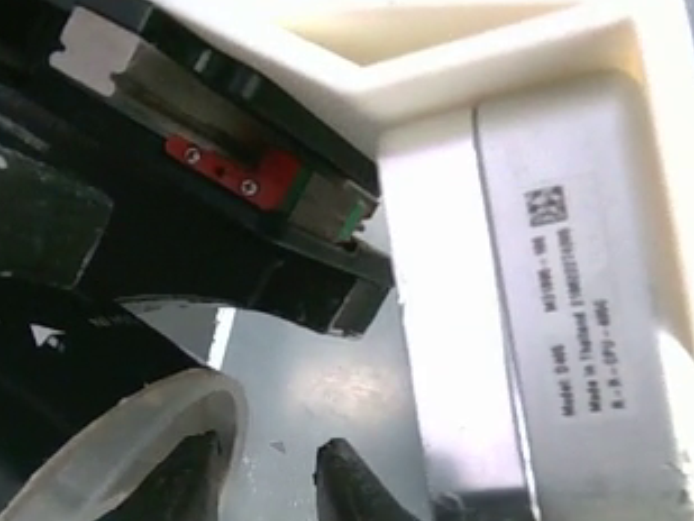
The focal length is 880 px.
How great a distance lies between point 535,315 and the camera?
7.4 cm

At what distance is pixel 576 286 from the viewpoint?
7.4cm

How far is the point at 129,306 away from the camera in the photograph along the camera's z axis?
0.548 ft

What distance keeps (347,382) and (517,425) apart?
1.539ft

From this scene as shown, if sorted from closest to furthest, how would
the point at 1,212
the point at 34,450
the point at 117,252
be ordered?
1. the point at 1,212
2. the point at 34,450
3. the point at 117,252

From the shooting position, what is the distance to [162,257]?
16.1 cm

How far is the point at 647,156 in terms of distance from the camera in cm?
7.3

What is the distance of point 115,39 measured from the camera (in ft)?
0.29

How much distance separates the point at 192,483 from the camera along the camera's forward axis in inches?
4.74

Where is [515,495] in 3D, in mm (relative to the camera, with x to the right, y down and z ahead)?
(14, 20, 75)

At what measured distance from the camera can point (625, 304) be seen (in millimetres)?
72

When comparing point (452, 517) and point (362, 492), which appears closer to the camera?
point (452, 517)

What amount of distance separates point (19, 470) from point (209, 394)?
0.04m

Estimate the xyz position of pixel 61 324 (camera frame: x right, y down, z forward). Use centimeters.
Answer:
(-4.1, 0.9, 12.4)

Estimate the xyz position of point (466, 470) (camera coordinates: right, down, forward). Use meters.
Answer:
(0.010, 0.018, 0.076)

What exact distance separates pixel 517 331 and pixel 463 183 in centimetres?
1.4

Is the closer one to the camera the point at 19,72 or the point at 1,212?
the point at 1,212

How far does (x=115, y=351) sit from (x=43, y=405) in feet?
0.05

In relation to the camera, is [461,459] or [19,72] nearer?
[461,459]

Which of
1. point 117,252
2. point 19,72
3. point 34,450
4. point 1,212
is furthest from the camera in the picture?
point 117,252

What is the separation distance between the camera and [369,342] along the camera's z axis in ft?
1.80

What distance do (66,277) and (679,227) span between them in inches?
2.13
